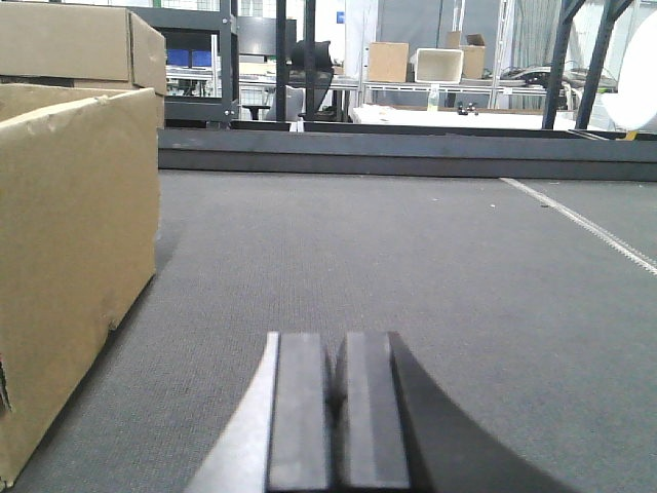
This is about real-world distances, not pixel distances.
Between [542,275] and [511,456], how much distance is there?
54.9 centimetres

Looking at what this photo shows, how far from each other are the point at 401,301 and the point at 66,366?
0.971ft

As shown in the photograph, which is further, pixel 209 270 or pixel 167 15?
pixel 167 15

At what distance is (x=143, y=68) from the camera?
3.266ft

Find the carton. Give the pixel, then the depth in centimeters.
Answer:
(72,248), 32.0 centimeters

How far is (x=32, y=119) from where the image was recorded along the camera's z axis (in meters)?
0.264

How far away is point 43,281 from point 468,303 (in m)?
0.370

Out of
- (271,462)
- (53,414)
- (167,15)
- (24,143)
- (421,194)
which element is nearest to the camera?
(271,462)

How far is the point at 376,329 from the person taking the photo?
1.467 ft

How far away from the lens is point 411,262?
59.7 centimetres

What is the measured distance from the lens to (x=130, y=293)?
1.484 ft

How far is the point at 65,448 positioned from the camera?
0.301m

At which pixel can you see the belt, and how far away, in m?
(430, 257), 0.613 m

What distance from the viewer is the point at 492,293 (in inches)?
20.65

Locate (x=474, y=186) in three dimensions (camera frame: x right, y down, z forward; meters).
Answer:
(0.273, -0.081, 0.945)

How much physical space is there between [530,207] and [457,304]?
409 mm

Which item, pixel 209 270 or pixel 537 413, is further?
pixel 209 270

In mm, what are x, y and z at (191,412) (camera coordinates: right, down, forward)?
(-90, 120, 337)

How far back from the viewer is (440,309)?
0.486 meters
